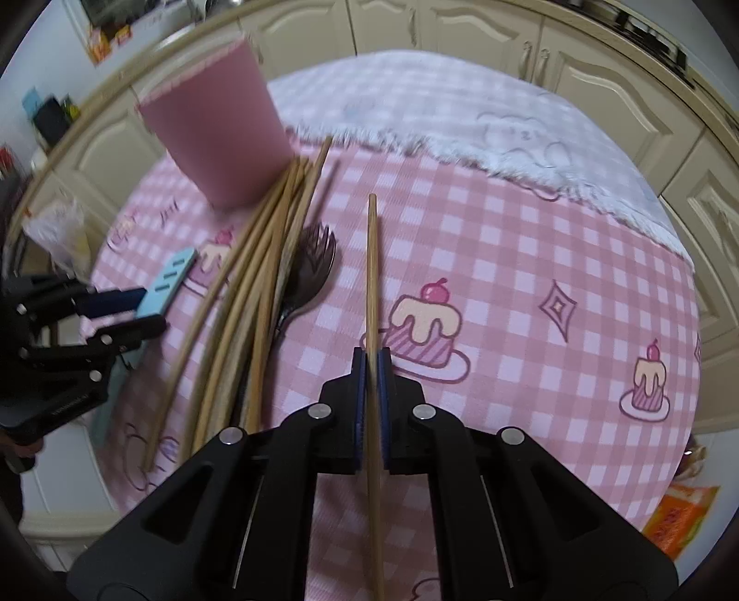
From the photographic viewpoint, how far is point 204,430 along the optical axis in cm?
12.5

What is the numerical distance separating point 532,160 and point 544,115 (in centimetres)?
8.2

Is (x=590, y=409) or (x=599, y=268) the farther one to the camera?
(x=599, y=268)

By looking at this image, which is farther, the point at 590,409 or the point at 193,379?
the point at 193,379

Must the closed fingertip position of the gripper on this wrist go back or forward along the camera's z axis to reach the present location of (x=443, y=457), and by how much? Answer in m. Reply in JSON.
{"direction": "back", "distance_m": 0.071}

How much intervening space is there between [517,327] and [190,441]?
0.195m

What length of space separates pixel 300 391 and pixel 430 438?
3.33 inches

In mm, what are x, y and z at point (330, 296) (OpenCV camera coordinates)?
(-23, 6, 154)

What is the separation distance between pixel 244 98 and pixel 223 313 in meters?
0.130

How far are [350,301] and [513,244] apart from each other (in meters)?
0.100

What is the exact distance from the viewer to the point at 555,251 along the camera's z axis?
0.147 m

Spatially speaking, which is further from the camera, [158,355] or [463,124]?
[463,124]

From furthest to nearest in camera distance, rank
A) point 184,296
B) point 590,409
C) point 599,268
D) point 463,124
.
1. point 463,124
2. point 184,296
3. point 599,268
4. point 590,409

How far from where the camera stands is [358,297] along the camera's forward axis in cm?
15.2

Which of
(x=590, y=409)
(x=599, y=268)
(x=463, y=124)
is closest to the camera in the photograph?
(x=590, y=409)

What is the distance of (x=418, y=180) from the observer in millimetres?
179

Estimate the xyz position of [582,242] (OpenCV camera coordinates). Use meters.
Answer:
(0.137, -0.028, 0.147)

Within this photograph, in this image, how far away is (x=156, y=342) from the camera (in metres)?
0.155

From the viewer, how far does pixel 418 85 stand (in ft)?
0.754

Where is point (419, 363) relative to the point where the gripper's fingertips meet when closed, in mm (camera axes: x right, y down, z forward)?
(22, 2, 5)

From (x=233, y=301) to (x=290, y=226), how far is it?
5.9 centimetres

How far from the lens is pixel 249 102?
0.443 ft

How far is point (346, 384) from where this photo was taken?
0.094 m

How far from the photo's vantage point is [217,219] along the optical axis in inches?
7.49

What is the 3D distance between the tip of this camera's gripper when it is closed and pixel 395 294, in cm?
3.9

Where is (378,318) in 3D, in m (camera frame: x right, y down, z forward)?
(0.003, 0.017, 0.146)

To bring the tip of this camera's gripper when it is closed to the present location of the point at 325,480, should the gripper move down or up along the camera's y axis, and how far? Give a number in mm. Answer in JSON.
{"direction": "down", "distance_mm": 59}
